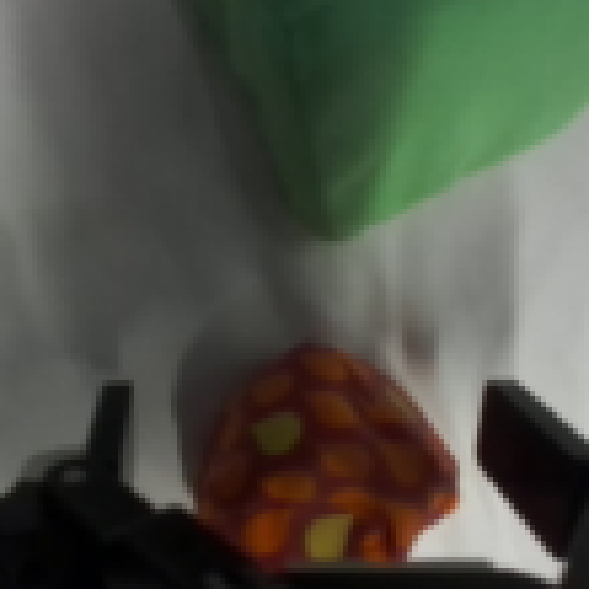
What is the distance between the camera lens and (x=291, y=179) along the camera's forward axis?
0.477 ft

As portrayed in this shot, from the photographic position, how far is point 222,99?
160 mm

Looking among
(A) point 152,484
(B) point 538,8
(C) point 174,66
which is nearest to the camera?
(B) point 538,8

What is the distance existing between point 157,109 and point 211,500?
0.310 ft

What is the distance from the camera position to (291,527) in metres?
0.139

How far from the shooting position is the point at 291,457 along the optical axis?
0.455 ft

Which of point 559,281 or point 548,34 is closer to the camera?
point 548,34

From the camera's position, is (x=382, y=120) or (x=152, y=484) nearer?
(x=382, y=120)

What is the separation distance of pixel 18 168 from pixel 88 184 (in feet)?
0.057

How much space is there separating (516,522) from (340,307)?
0.093 metres

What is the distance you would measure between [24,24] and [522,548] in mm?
209

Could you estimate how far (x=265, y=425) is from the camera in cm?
14.3

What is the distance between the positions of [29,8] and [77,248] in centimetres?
5.8

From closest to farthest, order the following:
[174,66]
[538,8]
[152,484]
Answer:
1. [538,8]
2. [174,66]
3. [152,484]

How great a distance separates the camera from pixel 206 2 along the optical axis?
13.9 cm

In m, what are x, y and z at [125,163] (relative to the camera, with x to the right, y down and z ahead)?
(-0.042, -0.033, 0.158)

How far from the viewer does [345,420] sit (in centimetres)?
14.3

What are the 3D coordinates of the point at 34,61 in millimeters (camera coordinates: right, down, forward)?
(-61, -56, 147)

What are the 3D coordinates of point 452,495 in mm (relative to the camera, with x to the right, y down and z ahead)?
(35, 46, 152)

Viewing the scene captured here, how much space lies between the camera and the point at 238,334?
17.7 cm

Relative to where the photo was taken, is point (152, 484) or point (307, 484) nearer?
point (307, 484)

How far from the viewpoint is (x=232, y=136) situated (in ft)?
0.533

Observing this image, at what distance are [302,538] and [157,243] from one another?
0.080 m
